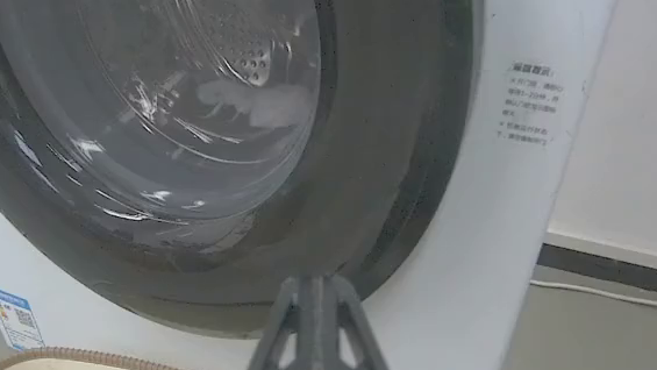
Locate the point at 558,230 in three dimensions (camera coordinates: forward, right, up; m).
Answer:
(0.952, 0.377, -0.077)

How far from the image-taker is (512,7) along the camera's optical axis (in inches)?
12.92

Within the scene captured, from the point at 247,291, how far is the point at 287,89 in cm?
15.8

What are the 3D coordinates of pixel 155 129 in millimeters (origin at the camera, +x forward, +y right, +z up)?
(510, -155, 48)

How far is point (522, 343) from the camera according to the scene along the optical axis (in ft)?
2.726

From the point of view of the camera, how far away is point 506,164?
0.365 meters

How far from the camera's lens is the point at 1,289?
2.196 ft

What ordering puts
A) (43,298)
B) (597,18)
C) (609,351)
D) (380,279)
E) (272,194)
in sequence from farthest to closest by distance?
1. (609,351)
2. (43,298)
3. (272,194)
4. (380,279)
5. (597,18)

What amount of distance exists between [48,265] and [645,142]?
0.818m

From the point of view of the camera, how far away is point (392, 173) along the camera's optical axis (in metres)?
0.341

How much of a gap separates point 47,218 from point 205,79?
200 millimetres

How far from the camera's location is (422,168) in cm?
32.9

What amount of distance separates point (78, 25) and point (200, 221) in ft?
0.650

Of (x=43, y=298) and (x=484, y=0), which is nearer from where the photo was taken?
(x=484, y=0)

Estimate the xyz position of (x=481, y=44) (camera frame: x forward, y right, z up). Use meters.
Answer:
(0.327, 0.083, 0.075)

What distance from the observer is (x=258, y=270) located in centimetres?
42.8

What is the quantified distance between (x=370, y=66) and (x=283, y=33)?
116 millimetres

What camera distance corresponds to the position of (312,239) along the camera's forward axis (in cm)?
39.3

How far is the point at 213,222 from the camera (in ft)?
1.501

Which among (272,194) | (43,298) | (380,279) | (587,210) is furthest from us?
(587,210)

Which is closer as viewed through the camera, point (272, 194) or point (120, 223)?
point (272, 194)

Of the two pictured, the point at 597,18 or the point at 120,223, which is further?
the point at 120,223
